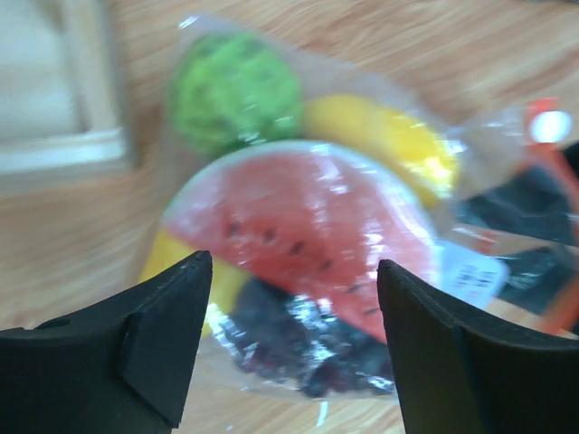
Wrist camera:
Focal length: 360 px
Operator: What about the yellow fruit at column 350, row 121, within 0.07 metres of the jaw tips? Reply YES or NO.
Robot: NO
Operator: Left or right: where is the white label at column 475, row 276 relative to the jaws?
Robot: Right
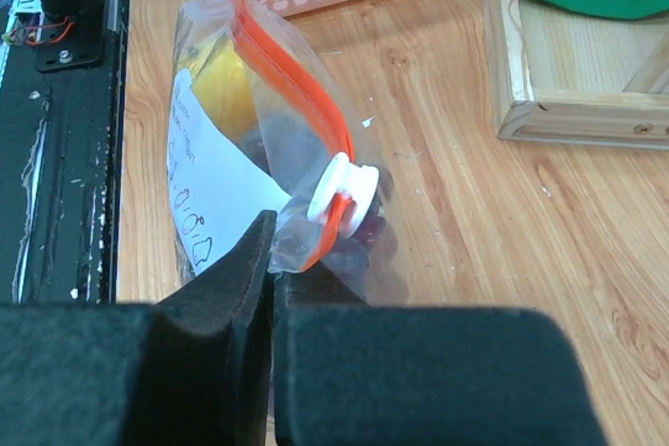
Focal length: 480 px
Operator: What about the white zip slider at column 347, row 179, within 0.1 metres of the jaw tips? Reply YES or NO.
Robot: YES
